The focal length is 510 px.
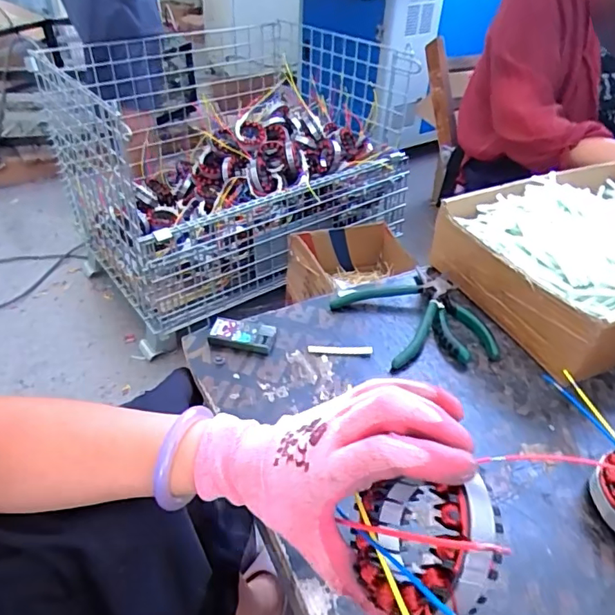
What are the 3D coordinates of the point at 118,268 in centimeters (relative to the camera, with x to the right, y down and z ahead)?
(-51.3, -10.7, 138.6)

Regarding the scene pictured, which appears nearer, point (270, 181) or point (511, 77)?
point (511, 77)

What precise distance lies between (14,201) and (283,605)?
1.930 m

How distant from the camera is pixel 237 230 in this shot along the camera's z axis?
4.091ft

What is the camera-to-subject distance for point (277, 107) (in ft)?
5.109

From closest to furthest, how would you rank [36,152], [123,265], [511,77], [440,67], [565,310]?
[565,310], [511,77], [440,67], [123,265], [36,152]

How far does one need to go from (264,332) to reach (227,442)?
0.225m

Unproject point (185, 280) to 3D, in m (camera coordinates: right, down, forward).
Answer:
(-0.292, -0.065, 1.230)

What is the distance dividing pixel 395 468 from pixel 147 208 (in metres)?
1.430

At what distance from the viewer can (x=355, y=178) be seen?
4.535 feet

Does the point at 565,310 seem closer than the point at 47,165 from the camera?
Yes

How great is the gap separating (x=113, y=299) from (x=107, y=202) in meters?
0.347

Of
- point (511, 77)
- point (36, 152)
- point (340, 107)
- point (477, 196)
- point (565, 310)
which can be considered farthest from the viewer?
point (36, 152)

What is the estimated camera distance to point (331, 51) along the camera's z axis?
5.014 ft

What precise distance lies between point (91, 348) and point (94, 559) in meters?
1.089

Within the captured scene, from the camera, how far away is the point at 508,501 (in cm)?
42.5

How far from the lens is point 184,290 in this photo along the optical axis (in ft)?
4.080

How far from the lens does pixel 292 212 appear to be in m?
1.314

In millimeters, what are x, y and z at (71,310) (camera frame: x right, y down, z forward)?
(-693, 8, 1501)

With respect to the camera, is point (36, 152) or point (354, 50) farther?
point (36, 152)

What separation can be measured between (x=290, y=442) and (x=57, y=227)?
1.793 meters

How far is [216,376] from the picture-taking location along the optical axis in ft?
1.694

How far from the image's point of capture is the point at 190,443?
334 mm
